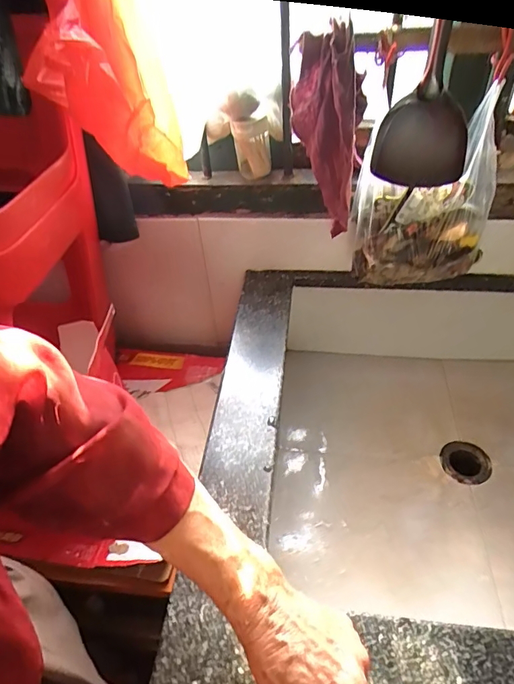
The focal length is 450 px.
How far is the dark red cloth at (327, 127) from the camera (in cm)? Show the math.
Opposite edges: (334, 18), (332, 237)
Real size ~ 26.6 cm
Size in pixels = sqrt((334 - 332)**2 + (237 - 18)**2) = 219 px
Depth = focal length * real size / size in pixels = 450 * 26.6 / 219 = 54.7 cm
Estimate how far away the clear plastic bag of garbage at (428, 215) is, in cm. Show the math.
Opposite edges: (505, 81), (361, 281)
Real size ~ 30.2 cm
Size in pixels = sqrt((505 - 361)**2 + (281 - 81)**2) = 246 px
Depth = focal length * real size / size in pixels = 450 * 30.2 / 246 = 55.2 cm
